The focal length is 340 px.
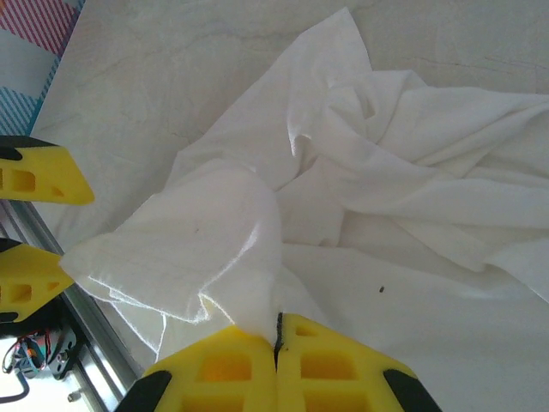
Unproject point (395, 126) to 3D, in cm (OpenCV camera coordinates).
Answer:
(8.3, -5.3, 22.3)

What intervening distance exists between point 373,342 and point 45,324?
427 mm

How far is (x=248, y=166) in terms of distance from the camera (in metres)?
0.300

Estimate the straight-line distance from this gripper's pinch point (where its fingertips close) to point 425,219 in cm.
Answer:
16.1

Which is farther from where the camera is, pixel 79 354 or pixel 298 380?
pixel 79 354

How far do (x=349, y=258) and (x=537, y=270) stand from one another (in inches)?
4.30

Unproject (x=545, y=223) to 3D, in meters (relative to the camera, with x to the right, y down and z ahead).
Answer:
(0.159, 0.009, 0.193)

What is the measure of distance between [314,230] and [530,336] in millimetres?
145

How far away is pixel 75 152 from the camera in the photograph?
1.601 ft

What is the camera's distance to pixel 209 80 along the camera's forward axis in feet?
1.177

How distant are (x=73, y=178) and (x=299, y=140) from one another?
16.5 centimetres

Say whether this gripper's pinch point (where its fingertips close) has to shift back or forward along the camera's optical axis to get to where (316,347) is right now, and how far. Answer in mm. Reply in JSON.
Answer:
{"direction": "back", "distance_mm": 20}

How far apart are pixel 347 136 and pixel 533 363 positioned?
164mm

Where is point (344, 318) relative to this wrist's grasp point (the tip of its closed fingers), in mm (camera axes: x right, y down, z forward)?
(50, 43, 143)

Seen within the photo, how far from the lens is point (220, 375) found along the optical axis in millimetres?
73

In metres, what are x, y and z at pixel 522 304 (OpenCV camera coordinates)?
(0.146, 0.056, 0.193)

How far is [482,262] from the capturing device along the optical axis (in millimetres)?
201

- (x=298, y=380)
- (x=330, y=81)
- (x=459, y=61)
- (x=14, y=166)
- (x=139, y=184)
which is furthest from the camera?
(x=139, y=184)

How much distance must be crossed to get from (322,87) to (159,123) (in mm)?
211

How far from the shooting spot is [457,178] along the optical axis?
0.213 m

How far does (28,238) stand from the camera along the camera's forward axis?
52.9 cm

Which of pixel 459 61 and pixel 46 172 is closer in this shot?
pixel 46 172

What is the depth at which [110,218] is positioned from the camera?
1.374 feet

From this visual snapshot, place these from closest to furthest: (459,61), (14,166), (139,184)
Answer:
(14,166)
(459,61)
(139,184)

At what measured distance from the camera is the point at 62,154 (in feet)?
0.572

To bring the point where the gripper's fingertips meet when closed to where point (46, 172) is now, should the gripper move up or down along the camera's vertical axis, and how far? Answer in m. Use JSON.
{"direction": "up", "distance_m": 0.052}

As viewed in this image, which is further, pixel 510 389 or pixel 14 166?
pixel 510 389
